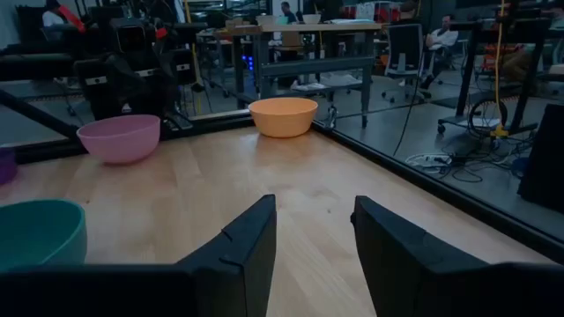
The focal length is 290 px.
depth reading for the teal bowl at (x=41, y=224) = 0.31 m
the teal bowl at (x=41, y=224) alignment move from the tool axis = 0.27 m to the left, 0.12 m down
